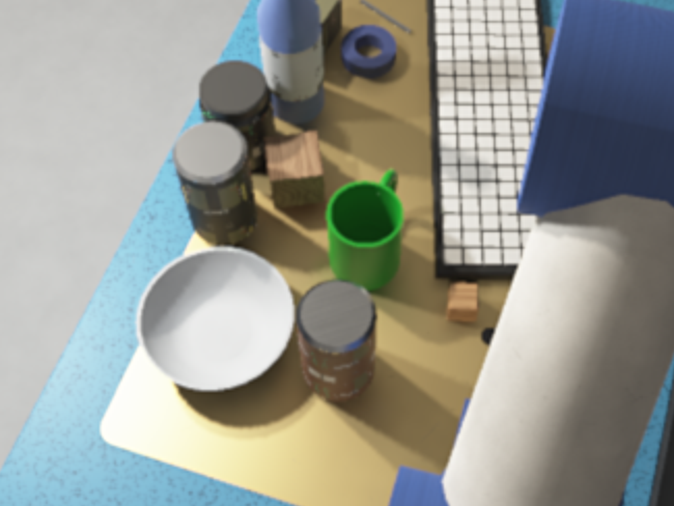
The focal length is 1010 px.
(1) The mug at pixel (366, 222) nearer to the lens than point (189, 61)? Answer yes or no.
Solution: Yes.
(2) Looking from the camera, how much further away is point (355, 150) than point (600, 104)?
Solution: 63.0 cm.
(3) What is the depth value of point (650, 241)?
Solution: 43.4 cm.
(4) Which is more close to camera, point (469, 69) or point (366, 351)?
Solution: Point (366, 351).
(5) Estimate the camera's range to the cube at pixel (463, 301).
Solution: 93.7 cm.
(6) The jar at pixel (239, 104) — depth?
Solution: 95.5 cm.
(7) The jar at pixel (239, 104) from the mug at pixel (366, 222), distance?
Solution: 16.7 cm.
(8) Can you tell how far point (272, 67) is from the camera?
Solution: 99.3 cm.
